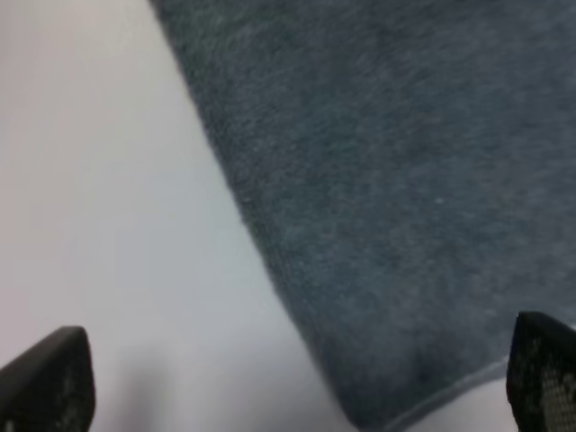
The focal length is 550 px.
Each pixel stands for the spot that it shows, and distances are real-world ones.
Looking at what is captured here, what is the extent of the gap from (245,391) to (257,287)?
0.041 m

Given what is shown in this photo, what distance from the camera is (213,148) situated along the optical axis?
0.576ft

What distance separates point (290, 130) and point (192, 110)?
32mm

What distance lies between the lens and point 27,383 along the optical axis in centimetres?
9.8

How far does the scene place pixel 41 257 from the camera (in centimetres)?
18.1

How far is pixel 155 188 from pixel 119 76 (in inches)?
1.42

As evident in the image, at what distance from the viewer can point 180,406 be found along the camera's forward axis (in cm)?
20.0

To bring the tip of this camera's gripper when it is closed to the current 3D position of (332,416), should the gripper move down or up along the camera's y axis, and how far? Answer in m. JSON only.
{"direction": "down", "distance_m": 0.044}

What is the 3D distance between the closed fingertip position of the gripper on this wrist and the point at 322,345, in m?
0.073

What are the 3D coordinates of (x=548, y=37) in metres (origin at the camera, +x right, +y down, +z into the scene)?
(0.078, -0.055, 0.168)

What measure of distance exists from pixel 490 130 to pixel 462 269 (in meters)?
0.046

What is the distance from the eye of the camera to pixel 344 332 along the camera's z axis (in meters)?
0.188

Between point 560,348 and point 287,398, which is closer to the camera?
point 560,348

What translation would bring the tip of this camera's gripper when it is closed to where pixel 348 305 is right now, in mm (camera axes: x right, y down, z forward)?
(17, 0, 65)

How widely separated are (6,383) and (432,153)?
0.436 ft

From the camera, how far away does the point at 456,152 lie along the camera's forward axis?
0.175 m

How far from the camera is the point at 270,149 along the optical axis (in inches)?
6.83

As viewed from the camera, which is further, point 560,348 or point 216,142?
point 216,142

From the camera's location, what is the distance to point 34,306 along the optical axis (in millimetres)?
186

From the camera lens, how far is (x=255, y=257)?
18.7 cm

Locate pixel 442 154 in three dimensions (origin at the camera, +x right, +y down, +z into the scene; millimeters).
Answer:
(48, -20, 175)

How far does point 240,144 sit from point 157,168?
2.8cm

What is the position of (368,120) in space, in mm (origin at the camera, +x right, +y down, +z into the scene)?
(25, -30, 172)

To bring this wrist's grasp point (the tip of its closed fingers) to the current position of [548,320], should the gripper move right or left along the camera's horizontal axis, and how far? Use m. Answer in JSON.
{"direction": "right", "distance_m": 0.050}
